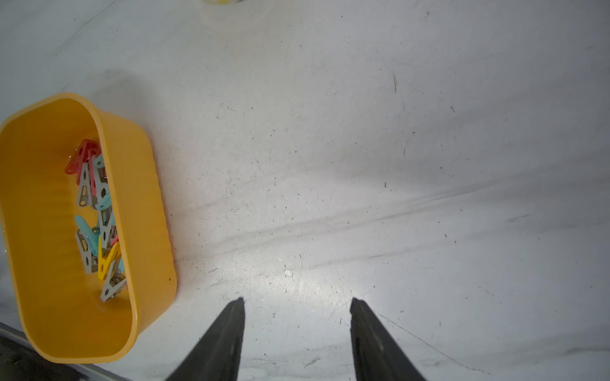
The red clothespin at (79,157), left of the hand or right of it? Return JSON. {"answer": "left"}
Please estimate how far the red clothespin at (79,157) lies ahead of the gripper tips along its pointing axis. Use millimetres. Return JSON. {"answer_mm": 195}
